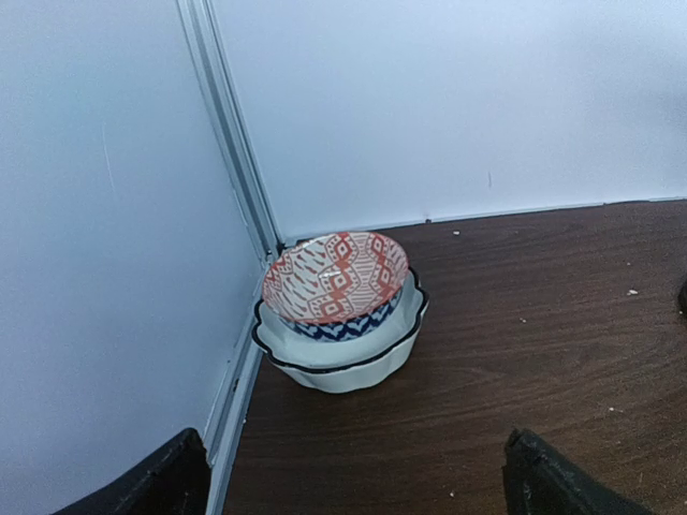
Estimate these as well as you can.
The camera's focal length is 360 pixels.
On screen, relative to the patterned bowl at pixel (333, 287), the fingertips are lower.
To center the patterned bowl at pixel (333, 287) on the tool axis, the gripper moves 22 mm to the left and 65 mm down.
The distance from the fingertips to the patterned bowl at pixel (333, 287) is 242 mm.
